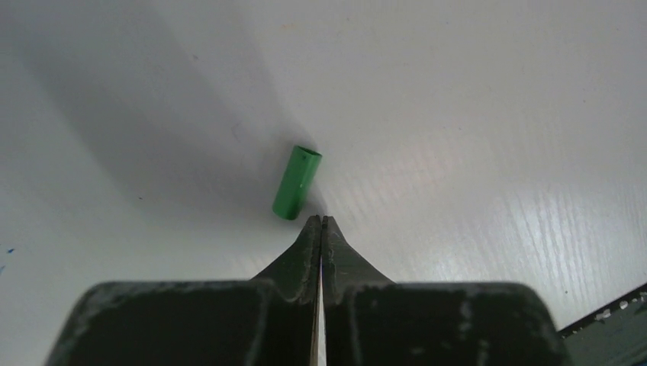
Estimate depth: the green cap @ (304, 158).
5.4 in

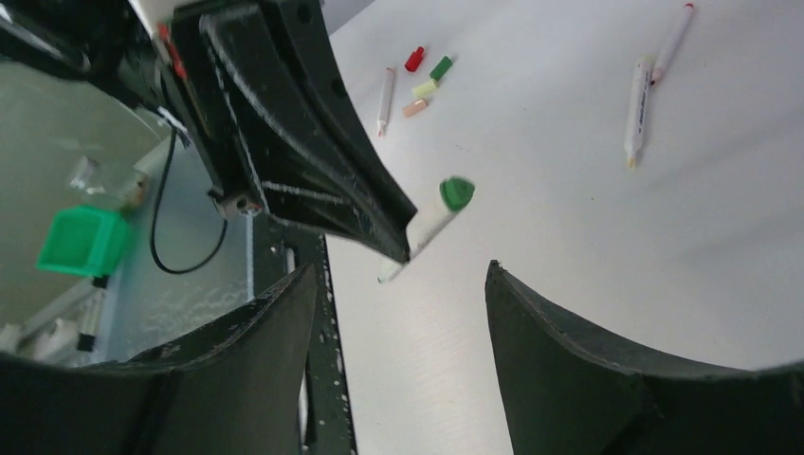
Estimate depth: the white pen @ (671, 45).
14.1 in

